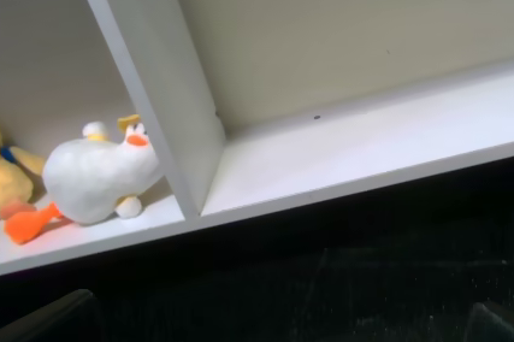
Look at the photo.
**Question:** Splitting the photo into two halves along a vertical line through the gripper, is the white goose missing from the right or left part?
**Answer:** right

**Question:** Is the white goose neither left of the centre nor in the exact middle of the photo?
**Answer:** no

